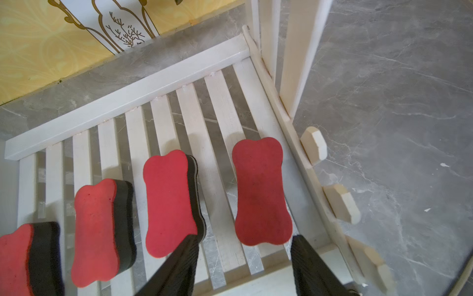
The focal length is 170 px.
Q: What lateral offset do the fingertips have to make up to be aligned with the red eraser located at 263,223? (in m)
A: 0.015 m to the right, more or less.
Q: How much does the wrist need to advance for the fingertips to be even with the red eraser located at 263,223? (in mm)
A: Something like 18 mm.
